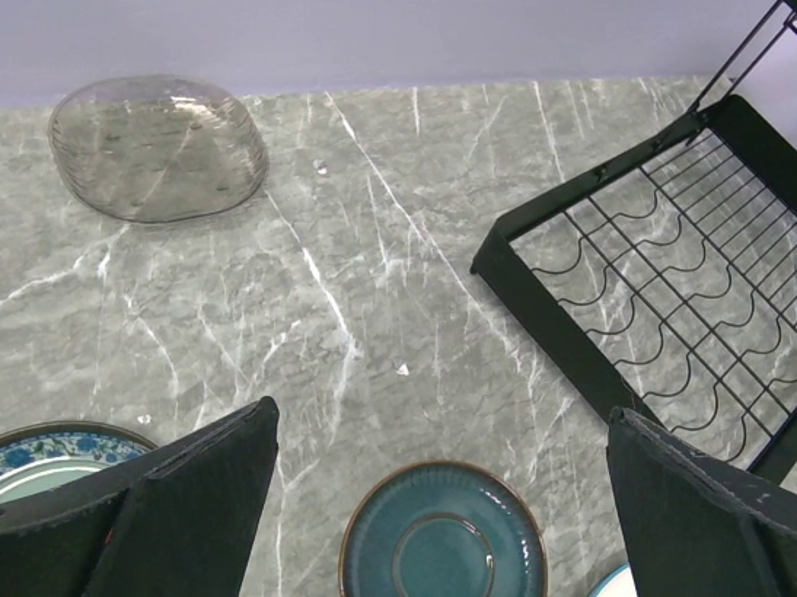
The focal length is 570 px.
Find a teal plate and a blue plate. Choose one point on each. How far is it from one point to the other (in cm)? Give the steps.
Teal plate: pixel (44, 456), depth ~ 33.2 cm
Blue plate: pixel (442, 554), depth ~ 38.2 cm
Gap in the image plane ~ 24.4 cm
Depth gap = 38.2 - 33.2 = 5.0 cm
Total distance = sqrt(gap in the image plane**2 + depth gap**2) = sqrt(24.4**2 + 5.0**2) = 24.9 cm
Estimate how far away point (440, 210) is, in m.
0.516
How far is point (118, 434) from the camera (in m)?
0.344
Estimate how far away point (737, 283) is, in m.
0.595
